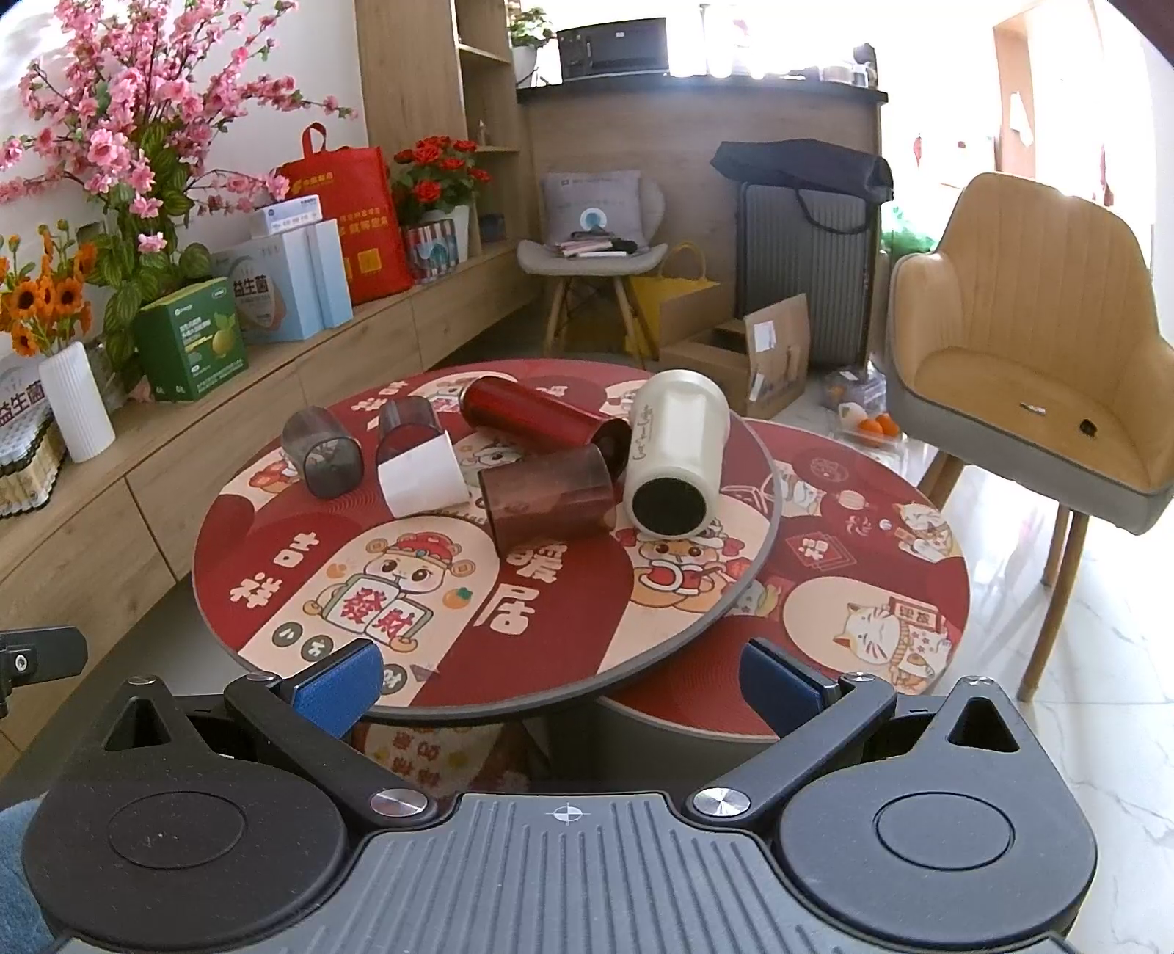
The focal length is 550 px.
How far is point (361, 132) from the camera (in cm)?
138.4
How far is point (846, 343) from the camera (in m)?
1.572
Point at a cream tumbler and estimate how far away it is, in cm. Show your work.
Position in the image: (679, 415)
Opposite edges: (630, 450), (723, 457)
Span in pixels = √((723 − 630)² + (457 − 450)²) = 93 px
Actual span ≈ 6.9 cm
Distance = focal length × actual span / span in pixels = 550 × 6.9 / 93 = 40.8 cm
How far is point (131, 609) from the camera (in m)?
0.654
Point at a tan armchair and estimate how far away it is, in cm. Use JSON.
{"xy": [1012, 293], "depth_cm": 68.7}
